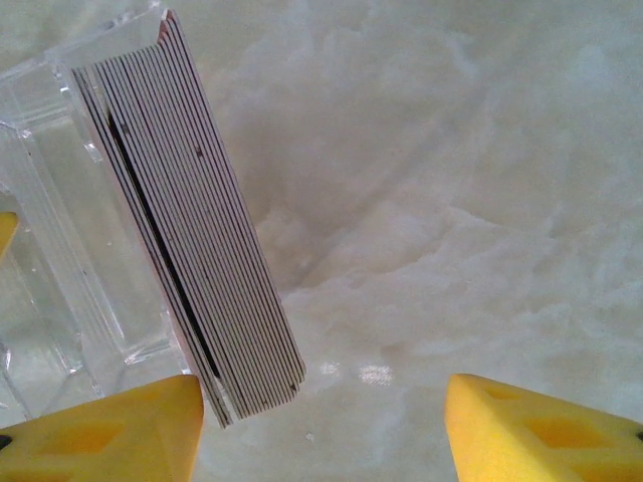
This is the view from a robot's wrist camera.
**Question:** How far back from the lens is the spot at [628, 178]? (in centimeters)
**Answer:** 16.0 cm

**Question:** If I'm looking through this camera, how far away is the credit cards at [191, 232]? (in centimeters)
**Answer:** 8.5 cm

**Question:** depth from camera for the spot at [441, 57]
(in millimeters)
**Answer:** 151 mm

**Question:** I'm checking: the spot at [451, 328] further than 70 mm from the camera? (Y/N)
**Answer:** Y

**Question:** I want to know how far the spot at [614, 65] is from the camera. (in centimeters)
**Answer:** 15.1 cm

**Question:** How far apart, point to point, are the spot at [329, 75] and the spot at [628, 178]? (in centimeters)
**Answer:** 12.9 cm

